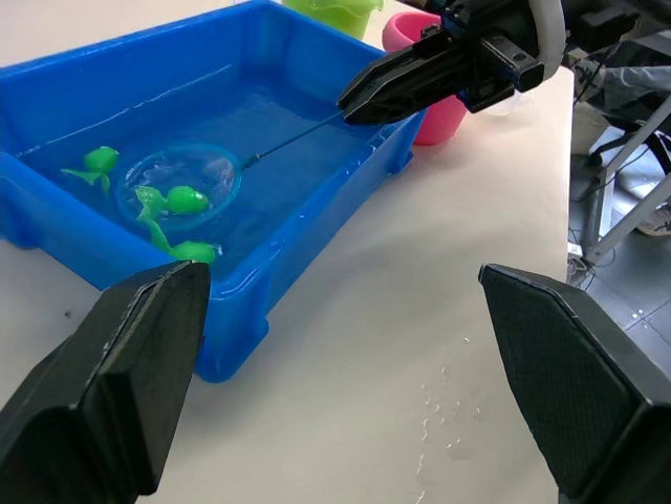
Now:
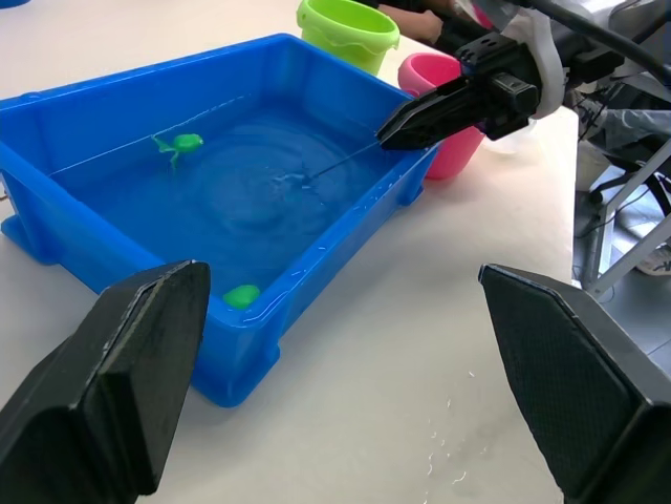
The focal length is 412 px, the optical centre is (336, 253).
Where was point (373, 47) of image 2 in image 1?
[356, 9]
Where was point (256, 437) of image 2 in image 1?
[247, 411]
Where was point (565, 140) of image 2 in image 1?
[560, 99]
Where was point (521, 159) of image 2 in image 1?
[516, 119]
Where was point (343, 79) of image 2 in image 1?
[325, 44]
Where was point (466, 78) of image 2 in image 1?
[448, 35]
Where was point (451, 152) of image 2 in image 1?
[439, 117]
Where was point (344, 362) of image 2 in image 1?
[335, 333]
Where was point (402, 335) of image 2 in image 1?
[393, 304]
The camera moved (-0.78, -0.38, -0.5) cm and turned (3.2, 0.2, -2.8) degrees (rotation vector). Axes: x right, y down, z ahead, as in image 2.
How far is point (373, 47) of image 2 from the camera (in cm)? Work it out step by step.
Same point in image 1: (356, 9)
Lens distortion: small
With the camera's turn undone = (356, 9) rotated by (-3.2, -0.2, 2.8) degrees = (365, 40)
Shift in x = 365 - 373 = -8 px, too small to triangulate
Depth by eye ≈ 38.5 cm
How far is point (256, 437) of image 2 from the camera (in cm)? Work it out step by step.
Same point in image 1: (247, 411)
Lens distortion: small
With the camera's turn undone = (247, 411) rotated by (-3.2, -0.2, 2.8) degrees = (235, 433)
Shift in x = 235 - 256 = -21 px
Pixels from centre = 235 - 336 = -101 px
Depth = (focal length · move right - pixels from centre · move ahead) / shift = (412 · (-0.78) - (-101) · (-0.5)) / (-21) = (-321.36 - 50.5) / (-21) = -371.86 / (-21) = 17.7 cm
